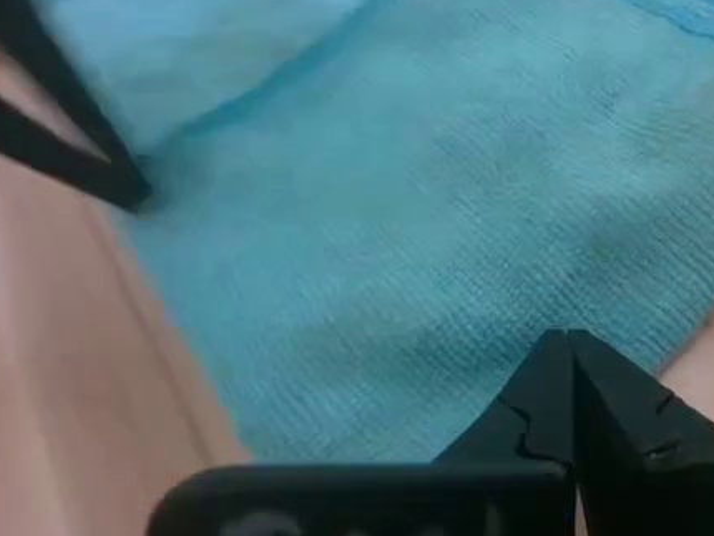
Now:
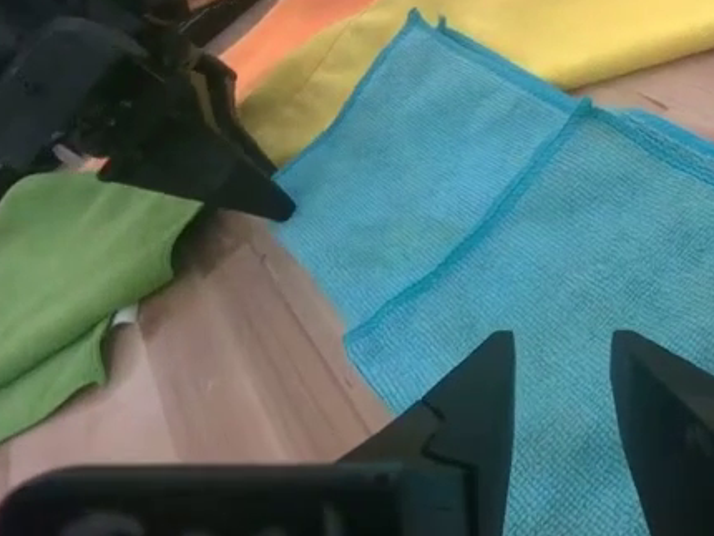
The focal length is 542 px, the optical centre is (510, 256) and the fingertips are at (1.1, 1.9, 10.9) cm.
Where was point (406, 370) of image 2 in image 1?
[190, 227]
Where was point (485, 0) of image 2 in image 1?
out of view
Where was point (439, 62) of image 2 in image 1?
out of view
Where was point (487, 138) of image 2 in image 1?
out of view
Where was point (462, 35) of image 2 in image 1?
out of view
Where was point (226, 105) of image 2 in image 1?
out of view
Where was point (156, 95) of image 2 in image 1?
out of view
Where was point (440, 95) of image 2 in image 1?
out of view
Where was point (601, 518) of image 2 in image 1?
[428, 438]
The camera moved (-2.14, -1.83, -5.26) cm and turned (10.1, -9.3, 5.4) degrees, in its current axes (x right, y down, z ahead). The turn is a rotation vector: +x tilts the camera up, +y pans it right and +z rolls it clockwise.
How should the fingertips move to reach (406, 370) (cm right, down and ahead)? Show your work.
In image 1: (190, 227)
Lens distortion: small
With the camera's turn undone = (190, 227) rotated by (-10.1, 9.3, -5.4) degrees = (300, 346)
Parallax in x = 300 - 406 = -106 px
Pixels from centre = 300 - 510 = -210 px
Depth = (focal length × move right - pixels from centre × move ahead) / parallax = (542 × (-2.14) - (-210) × (-5.26)) / (-106) = (-1159.88 - 1104.6) / (-106) = -2264.48 / (-106) = 21.4 cm
Right of the camera = (x - centre x) × depth / focal length = (406 - 510) × 21.4 / 542 = -4.1 cm
Down from the camera = (y - centre y) × depth / focal length = (370 - 256) × 21.4 / 542 = 4.5 cm
Offset = (right, down, depth) - fingertips = (-4.1, 4.5, 21.4) - (1.1, 1.9, 10.9) = (-5.2, 2.6, 10.5) cm
Between the fingers? no
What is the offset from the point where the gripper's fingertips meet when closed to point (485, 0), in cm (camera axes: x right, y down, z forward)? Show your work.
In image 1: out of view, so can't triangulate
Depth ≈ 31.5 cm
Right of the camera = (x - centre x) × depth / focal length = (485 - 510) × 31.5 / 542 = -1.5 cm
Down from the camera = (y - centre y) × depth / focal length = (0 - 256) × 31.5 / 542 = -14.9 cm
Offset = (right, down, depth) - fingertips = (-1.5, -14.9, 31.5) - (1.1, 1.9, 10.9) = (-2.6, -16.8, 20.6) cm
Between the fingers? no
